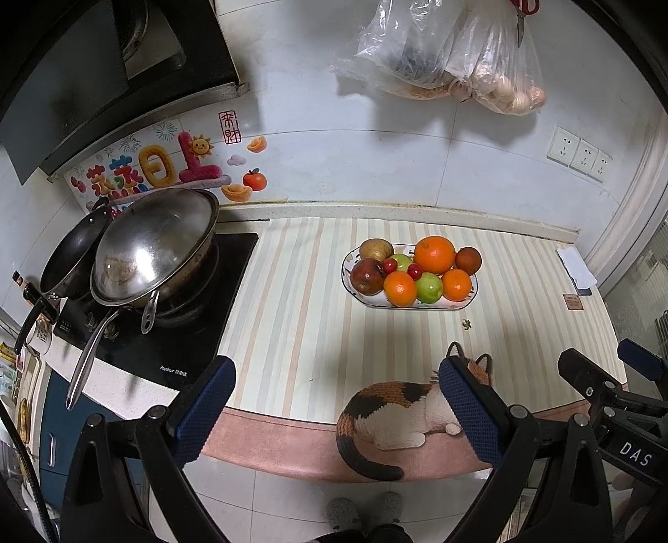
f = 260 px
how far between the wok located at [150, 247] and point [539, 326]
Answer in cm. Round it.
Roughly 77 centimetres.
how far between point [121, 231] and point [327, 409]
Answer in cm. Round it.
Roughly 48 centimetres.
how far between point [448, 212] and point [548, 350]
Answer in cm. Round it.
Roughly 41 centimetres.
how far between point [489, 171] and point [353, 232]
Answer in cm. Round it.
Roughly 37 centimetres.
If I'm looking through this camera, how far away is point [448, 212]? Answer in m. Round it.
Close to 0.58 metres.
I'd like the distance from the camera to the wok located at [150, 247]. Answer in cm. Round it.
It's 35 centimetres away.
